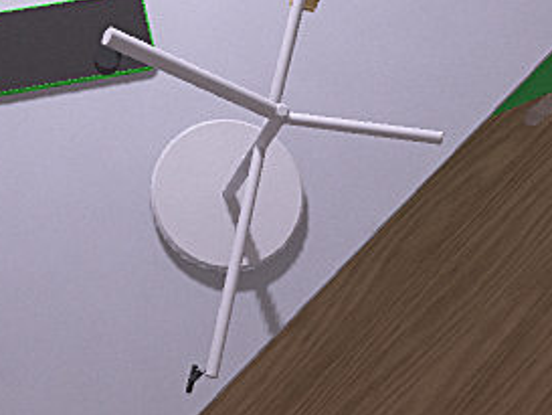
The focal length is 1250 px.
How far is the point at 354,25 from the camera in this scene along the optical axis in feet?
3.783

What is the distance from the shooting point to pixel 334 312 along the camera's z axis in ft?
6.752

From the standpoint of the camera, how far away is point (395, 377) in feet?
6.737

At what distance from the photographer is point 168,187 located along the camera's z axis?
1072mm

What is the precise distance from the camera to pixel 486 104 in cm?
116.0

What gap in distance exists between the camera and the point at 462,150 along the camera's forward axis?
2.163 meters

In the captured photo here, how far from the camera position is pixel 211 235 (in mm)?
1069
